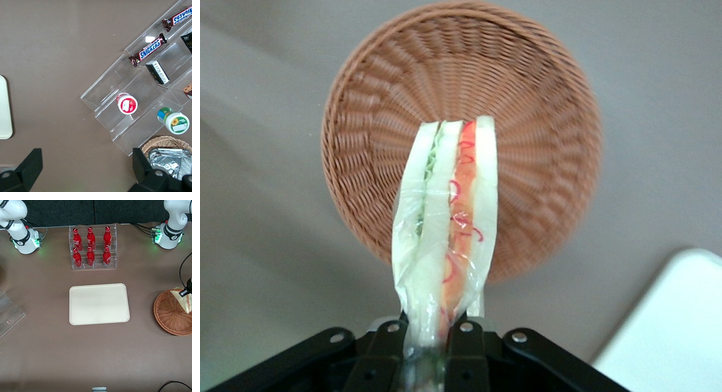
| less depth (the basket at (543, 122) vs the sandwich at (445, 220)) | The sandwich. |
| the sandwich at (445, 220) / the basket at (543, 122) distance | 0.244m. |
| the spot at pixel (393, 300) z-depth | 0.433m. |
